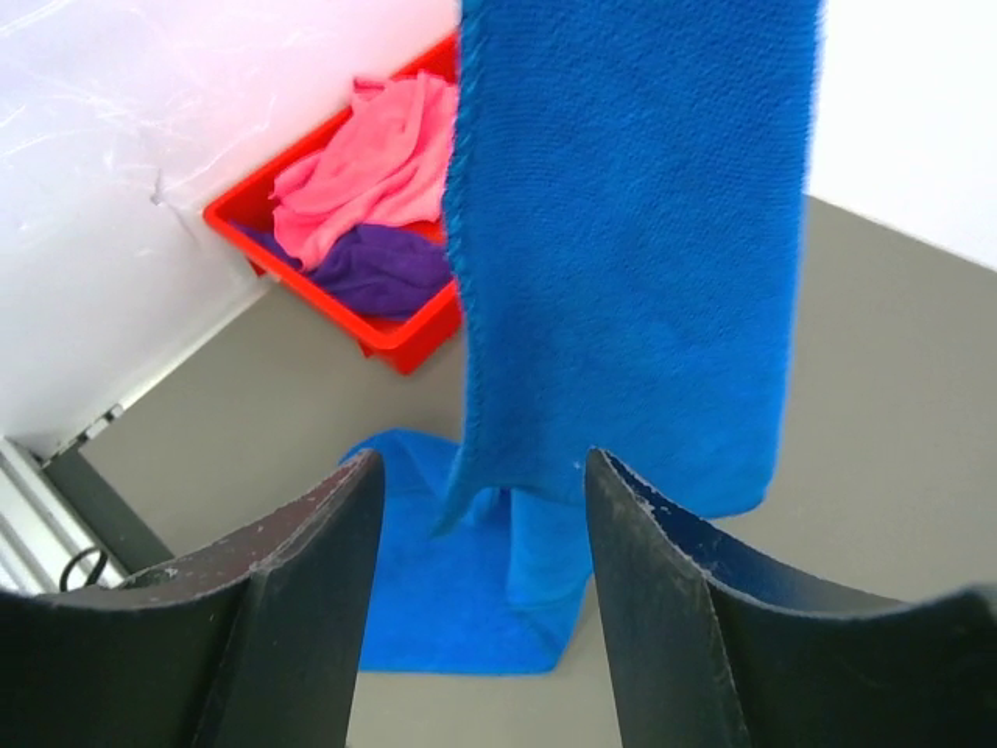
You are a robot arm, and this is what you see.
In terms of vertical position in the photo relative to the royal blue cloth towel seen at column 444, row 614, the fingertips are further up.
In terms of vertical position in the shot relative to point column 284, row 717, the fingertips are further up.
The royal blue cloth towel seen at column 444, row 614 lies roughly 0.364 metres from the fingertips.
